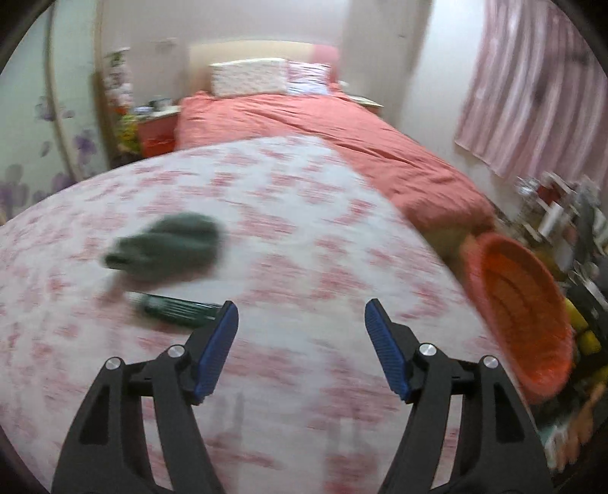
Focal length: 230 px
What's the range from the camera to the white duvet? No white duvet in this image
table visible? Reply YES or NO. YES
